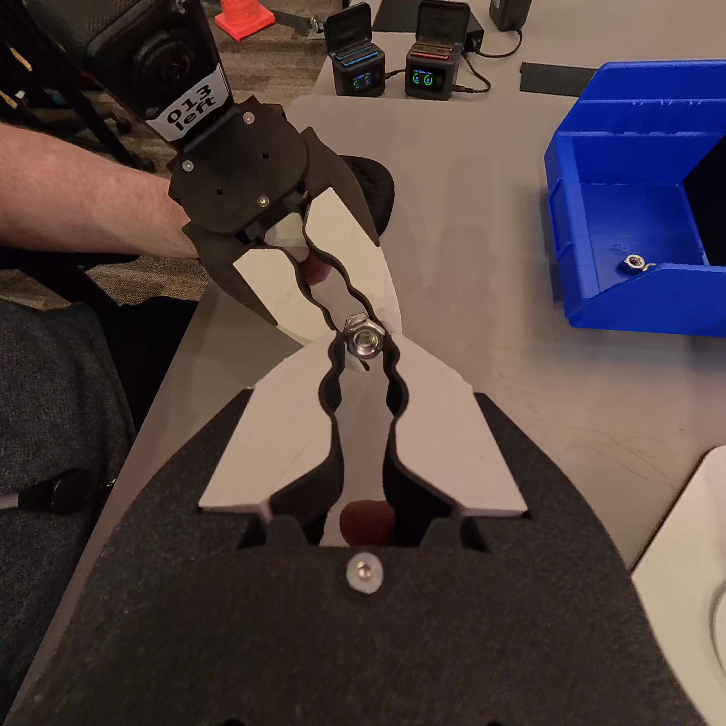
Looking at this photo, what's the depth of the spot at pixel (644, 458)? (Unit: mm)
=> 238 mm
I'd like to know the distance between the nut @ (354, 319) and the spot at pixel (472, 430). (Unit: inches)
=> 3.3 in
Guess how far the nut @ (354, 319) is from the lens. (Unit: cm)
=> 14.6 cm
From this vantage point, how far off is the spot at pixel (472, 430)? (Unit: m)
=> 0.080 m
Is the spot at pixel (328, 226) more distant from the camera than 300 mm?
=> no
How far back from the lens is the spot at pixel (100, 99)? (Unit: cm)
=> 166.5 cm
